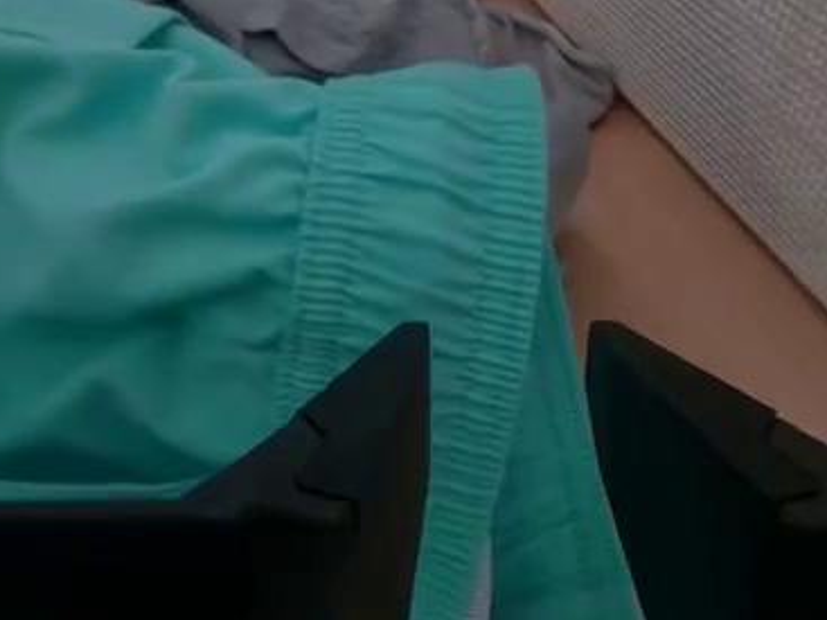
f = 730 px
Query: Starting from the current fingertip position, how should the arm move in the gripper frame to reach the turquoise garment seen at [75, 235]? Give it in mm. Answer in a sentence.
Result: Move the gripper 83 mm to the left, 3 mm up and 39 mm forward.
